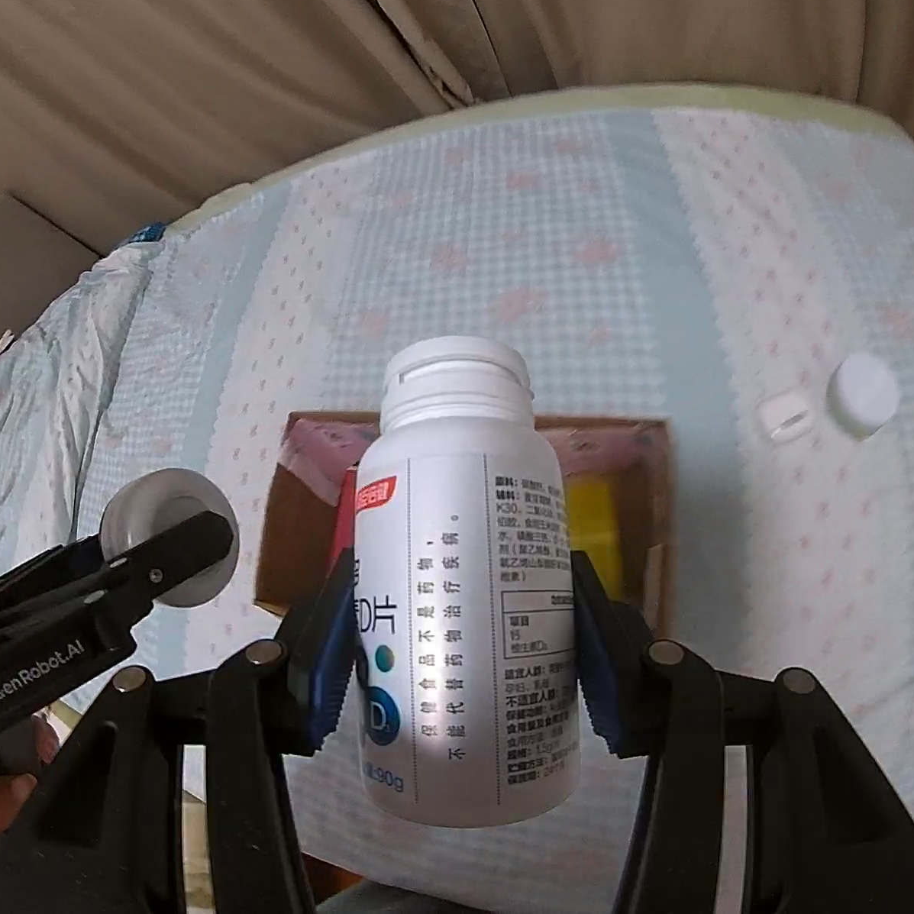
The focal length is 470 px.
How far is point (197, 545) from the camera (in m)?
0.15
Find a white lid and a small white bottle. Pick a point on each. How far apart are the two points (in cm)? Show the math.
White lid: at (851, 392), depth: about 28.0 cm
Small white bottle: at (461, 543), depth: about 8.2 cm
Offset across the image: about 32.5 cm
Depth offset = 28.0 - 8.2 = 19.8 cm
Straight-line distance = sqrt(offset across the image^2 + depth offset^2) = sqrt(32.5^2 + 19.8^2) = 38.1 cm
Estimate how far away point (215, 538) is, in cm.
16.3
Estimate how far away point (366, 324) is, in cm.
51.1
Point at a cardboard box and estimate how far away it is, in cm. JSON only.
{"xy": [321, 443], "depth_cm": 41.5}
